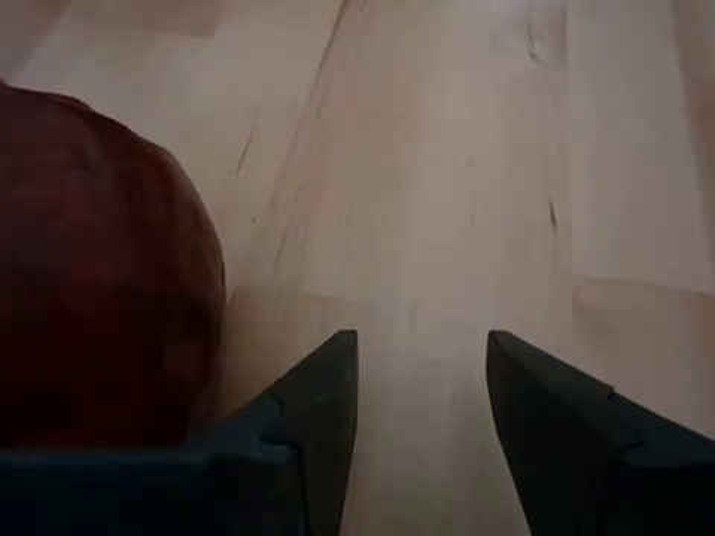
Estimate depth: the spot at pixel column 542, row 453.
[a] 6.3 in
[b] 3.0 in
-> b
Compare the depth of the spot at pixel column 207, row 441 and the spot at pixel column 329, row 73; which is closer to the camera?
[a] the spot at pixel column 207, row 441
[b] the spot at pixel column 329, row 73
-> a
Estimate the distance between the camera and the spot at pixel column 353, row 137.
[a] 11.1 in
[b] 18.7 in
[c] 6.6 in
[d] 31.5 in
-> c
Answer this for the image: the spot at pixel column 352, row 143 closer to the camera than the spot at pixel column 592, row 241?
[a] Yes
[b] No
-> b
Distance, the spot at pixel column 207, row 441 to the spot at pixel column 353, row 137?
[a] 5.0 in
[b] 3.4 in
-> a
From where this photo was taken, how far away is the spot at pixel column 391, row 337?
[a] 5.1 in
[b] 10.6 in
-> a
Checking: how far is the spot at pixel column 391, row 337 from the spot at pixel column 352, row 143?
[a] 2.8 in
[b] 1.6 in
-> a
